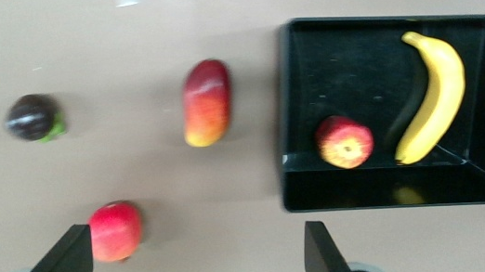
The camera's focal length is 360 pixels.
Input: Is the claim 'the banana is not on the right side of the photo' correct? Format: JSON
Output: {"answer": "no"}
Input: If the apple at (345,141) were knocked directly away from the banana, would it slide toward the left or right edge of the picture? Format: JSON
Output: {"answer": "left"}
